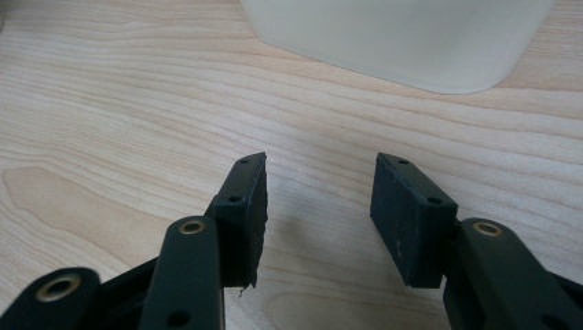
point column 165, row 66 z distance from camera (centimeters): 18.5
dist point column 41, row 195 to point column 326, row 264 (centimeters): 15.2
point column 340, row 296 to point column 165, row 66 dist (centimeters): 16.5
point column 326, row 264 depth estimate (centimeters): 10.5
